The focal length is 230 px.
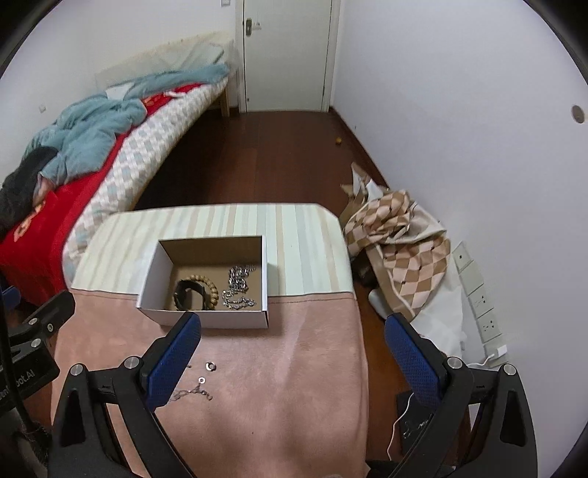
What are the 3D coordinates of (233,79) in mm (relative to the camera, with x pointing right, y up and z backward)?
(-574, 1636, -1667)

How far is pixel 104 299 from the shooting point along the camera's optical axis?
312 mm

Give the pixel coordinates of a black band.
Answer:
(182, 296)

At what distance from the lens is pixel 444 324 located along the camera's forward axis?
55.3 cm

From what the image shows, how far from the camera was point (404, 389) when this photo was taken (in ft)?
1.995

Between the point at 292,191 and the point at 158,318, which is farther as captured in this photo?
the point at 292,191

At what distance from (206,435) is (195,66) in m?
2.316

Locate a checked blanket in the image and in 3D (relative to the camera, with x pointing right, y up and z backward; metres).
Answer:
(400,254), at (0.370, -0.015, -0.724)

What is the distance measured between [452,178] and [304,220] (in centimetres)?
62.2

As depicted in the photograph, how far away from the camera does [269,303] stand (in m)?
0.339

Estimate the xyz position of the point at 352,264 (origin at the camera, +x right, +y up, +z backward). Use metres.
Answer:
(0.217, -0.052, -0.812)

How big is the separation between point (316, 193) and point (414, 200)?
0.542 m

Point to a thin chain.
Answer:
(193,391)

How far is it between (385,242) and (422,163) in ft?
1.442

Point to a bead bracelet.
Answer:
(212, 288)

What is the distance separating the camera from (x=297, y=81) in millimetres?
1757

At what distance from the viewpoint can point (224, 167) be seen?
1329 millimetres

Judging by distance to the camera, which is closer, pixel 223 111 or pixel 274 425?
pixel 274 425

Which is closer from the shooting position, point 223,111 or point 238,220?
point 238,220

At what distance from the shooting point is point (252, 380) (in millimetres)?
267

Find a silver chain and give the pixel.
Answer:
[236,291]

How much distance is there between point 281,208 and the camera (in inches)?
18.28

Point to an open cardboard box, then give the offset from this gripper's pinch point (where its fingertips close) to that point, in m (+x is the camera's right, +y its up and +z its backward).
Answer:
(220, 321), offset (-0.097, -0.059, -0.152)
